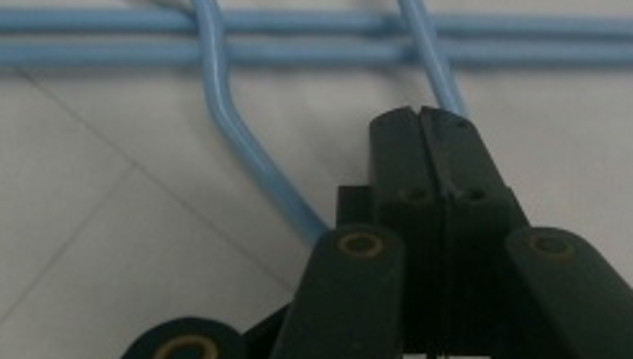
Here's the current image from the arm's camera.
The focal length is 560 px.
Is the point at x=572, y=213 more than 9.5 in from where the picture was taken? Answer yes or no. no
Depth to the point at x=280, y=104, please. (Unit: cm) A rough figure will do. 12 cm
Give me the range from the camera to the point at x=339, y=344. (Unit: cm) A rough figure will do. 6 cm
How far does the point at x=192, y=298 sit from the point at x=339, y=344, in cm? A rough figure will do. 7 cm
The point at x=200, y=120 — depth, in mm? 117 mm
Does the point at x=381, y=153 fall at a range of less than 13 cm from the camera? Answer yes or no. yes
